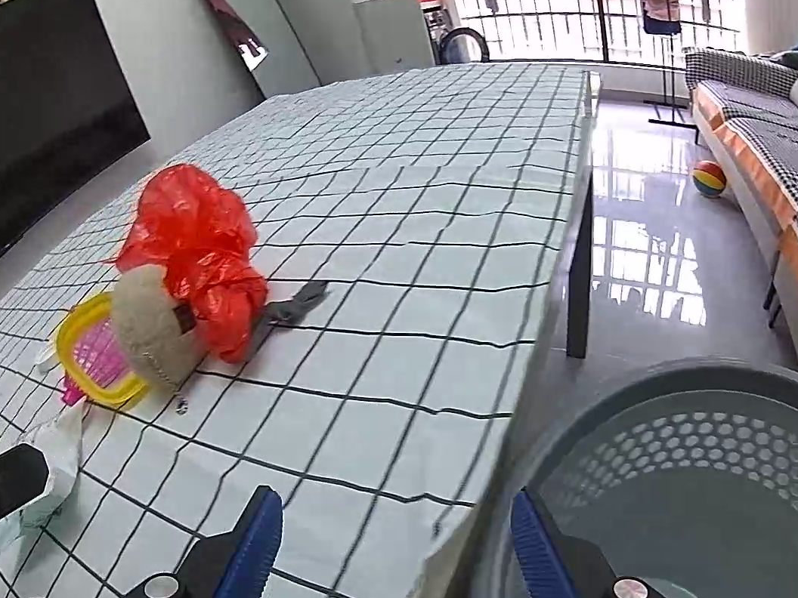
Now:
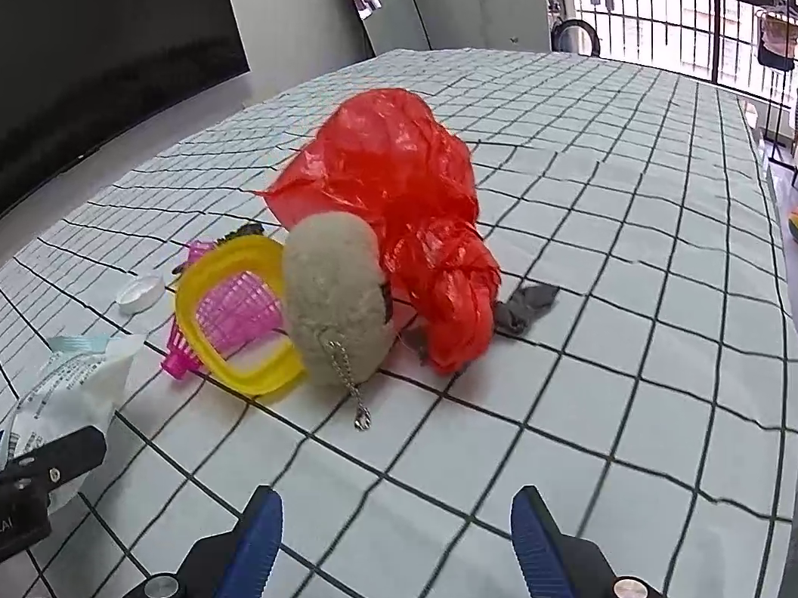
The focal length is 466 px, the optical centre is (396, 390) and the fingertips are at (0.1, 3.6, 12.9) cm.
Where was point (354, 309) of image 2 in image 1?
[154, 328]
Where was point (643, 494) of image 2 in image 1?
[370, 418]
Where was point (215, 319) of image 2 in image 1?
[91, 358]
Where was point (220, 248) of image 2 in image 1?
[82, 307]
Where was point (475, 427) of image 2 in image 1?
[252, 395]
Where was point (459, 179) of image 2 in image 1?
[225, 220]
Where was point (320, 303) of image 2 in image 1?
[131, 329]
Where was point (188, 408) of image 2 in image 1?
[82, 426]
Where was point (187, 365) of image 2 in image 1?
[77, 396]
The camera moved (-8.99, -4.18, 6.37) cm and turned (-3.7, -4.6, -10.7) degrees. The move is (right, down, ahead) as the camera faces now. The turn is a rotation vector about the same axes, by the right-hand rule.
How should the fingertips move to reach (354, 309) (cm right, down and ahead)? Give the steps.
Match in image 1: (154, 328)
Lens distortion: too large to triangulate
Depth: about 17.5 cm
Right of the camera = (x - centre x) * depth / focal length = (354 - 396) * 17.5 / 466 = -1.6 cm
Down from the camera = (y - centre y) * depth / focal length = (309 - 390) * 17.5 / 466 = -3.0 cm
Offset = (right, down, depth) - fingertips = (-1.6, -3.0, 17.5) - (0.1, 3.6, 12.9) = (-1.7, -6.6, 4.6) cm
Between the fingers? no
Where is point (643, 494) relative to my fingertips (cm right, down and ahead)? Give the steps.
Match in image 1: (370, 418)
Lens distortion: too large to triangulate
Depth: about 15.6 cm
Right of the camera: about 9.4 cm
Down from the camera: about 4.0 cm
Offset = (right, down, depth) - fingertips = (9.4, 4.0, 15.6) - (0.1, 3.6, 12.9) = (9.3, 0.4, 2.7) cm
Between the fingers? no
